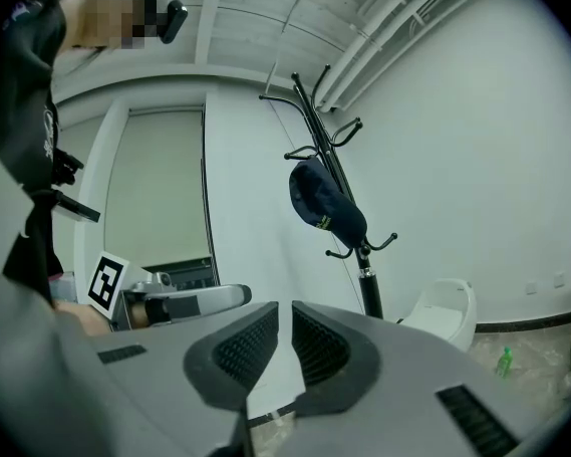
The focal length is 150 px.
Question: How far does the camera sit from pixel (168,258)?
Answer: Approx. 0.836 metres

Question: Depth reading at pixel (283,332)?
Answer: Approx. 0.811 metres

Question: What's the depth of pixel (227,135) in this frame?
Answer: Approx. 1.000 metres

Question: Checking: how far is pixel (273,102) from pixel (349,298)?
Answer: Approx. 1.970 metres

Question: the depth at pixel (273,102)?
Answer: Approx. 1.315 metres

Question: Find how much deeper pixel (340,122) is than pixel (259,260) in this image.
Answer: Approx. 0.779 metres

